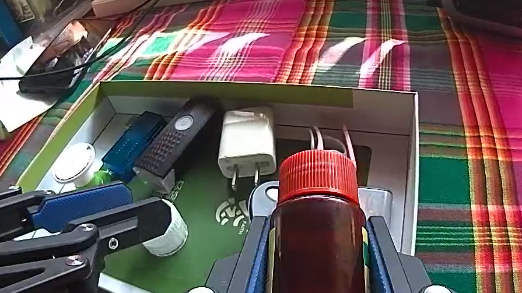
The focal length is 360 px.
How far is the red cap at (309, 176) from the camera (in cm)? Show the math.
True size ≈ 2.6 cm
Endpoints: (279, 176), (356, 177)
Apparent size = √((356 - 279)² + (177 - 176)²) = 77 px
Depth = focal length × true size / apparent size = 360 × 2.6 / 77 = 12.2 cm
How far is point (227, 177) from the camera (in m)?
0.21
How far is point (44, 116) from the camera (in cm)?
29.4
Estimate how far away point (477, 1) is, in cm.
29.3
